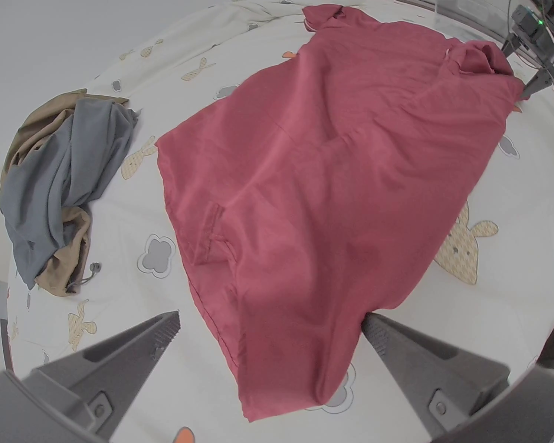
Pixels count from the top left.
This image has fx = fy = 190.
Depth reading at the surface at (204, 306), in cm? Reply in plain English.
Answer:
It's roughly 14.1 centimetres from the lens.
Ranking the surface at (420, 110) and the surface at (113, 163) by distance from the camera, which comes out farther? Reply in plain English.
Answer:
The surface at (113, 163), by depth.
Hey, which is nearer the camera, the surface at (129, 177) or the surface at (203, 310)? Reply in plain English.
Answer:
The surface at (203, 310) sits closer.
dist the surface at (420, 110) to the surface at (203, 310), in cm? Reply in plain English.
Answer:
Straight line: 29.4 centimetres.
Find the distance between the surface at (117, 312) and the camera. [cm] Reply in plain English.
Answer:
Around 15.3 centimetres.
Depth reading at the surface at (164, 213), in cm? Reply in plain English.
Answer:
It's roughly 18.8 centimetres from the lens.
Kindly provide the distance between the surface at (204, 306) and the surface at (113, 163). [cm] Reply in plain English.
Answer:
Approximately 28.5 centimetres.
